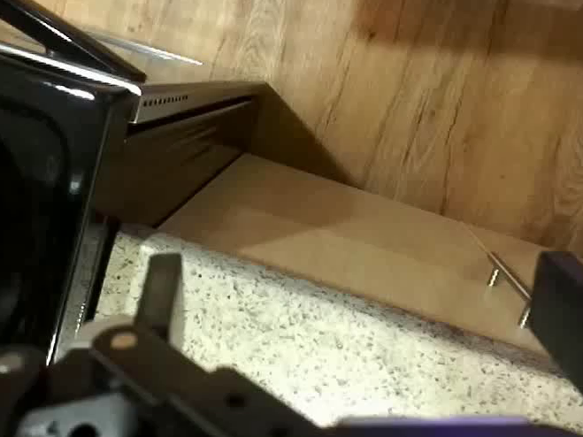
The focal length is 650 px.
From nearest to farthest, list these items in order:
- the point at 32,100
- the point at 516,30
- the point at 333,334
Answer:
the point at 32,100 → the point at 333,334 → the point at 516,30

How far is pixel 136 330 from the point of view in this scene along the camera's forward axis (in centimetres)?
11.6

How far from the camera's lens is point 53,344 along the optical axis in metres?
0.37

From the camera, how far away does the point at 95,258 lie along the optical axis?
402mm

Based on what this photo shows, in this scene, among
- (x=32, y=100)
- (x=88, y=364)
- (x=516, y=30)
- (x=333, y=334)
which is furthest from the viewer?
(x=516, y=30)

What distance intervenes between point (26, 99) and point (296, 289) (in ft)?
0.69

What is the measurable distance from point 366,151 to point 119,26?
529 mm

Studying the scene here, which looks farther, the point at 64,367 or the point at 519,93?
the point at 519,93

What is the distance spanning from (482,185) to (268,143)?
407 millimetres

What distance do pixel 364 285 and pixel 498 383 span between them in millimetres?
120

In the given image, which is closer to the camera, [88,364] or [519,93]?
[88,364]

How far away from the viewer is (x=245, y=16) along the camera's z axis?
1204 mm

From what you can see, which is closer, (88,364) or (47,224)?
(88,364)

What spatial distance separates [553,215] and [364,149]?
1.206 feet

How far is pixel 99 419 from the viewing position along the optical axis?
11.1 cm

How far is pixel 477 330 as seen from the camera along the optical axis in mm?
457

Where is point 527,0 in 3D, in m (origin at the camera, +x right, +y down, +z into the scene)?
(0.410, -0.381, 1.168)

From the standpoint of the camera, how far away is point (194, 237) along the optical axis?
0.47 m

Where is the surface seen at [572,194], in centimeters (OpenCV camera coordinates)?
(51.1, -4.4, 123.0)

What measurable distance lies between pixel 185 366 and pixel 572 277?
9.1 centimetres

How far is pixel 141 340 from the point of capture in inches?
4.48

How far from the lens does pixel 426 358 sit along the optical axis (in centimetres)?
43.8

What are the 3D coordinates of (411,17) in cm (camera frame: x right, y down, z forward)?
(21.4, -36.2, 118.7)
